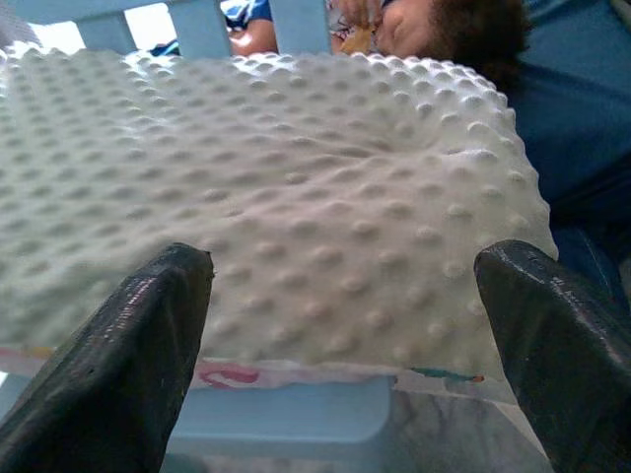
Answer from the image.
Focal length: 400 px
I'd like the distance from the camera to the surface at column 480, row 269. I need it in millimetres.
Close to 99 millimetres.
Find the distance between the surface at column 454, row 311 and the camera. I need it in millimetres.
It's about 138 millimetres away.
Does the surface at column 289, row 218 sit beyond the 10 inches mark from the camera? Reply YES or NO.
NO.
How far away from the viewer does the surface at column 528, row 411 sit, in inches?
Close to 3.1 inches.
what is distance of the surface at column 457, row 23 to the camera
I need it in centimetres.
Approximately 54.3 centimetres.
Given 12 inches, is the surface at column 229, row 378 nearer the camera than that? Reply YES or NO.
YES.
